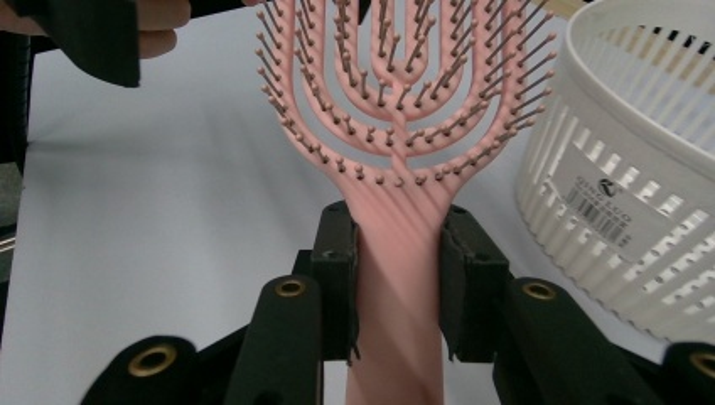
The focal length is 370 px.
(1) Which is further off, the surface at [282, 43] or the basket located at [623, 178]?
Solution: It's the basket located at [623, 178].
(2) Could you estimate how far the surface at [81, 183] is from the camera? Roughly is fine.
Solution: Close to 26 cm.
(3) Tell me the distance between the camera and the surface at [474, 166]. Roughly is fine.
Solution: It's 8 cm away.
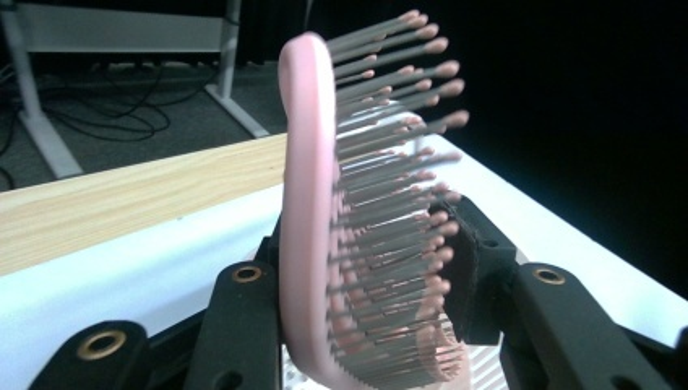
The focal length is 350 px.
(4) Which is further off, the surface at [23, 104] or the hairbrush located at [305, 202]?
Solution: It's the surface at [23, 104].
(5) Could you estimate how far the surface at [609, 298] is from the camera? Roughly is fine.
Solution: Close to 36 cm.
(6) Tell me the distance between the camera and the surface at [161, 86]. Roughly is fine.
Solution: It's 168 cm away.
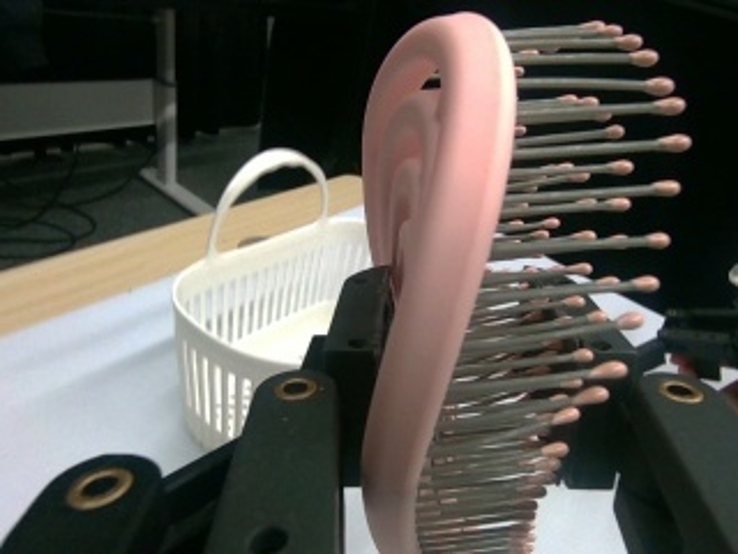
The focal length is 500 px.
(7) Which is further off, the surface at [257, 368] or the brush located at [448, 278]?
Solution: It's the surface at [257, 368].
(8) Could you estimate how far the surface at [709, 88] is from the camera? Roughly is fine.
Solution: Close to 104 cm.
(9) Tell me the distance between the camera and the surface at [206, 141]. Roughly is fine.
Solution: It's 231 cm away.
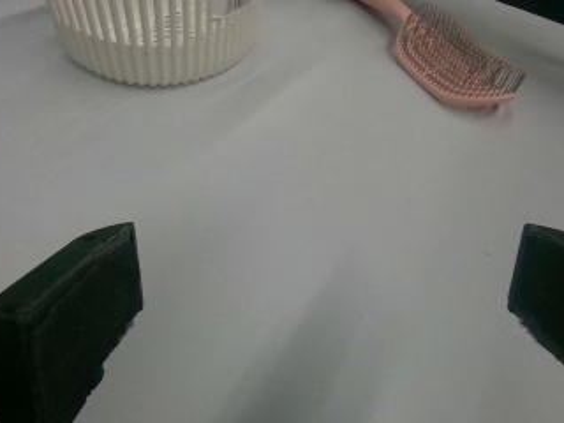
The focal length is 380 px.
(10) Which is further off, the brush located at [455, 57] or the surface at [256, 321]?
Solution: It's the brush located at [455, 57].
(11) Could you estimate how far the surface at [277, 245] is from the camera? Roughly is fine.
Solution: Close to 20 cm.
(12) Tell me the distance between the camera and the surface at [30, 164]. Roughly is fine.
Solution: It's 21 cm away.
